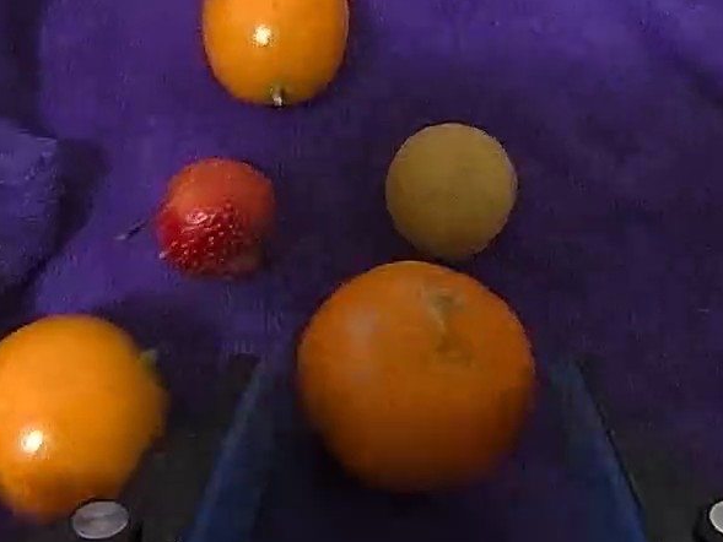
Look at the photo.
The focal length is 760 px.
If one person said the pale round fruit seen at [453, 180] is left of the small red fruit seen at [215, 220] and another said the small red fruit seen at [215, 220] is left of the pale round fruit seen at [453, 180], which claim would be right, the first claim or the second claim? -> The second claim.
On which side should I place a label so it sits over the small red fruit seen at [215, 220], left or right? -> Left.
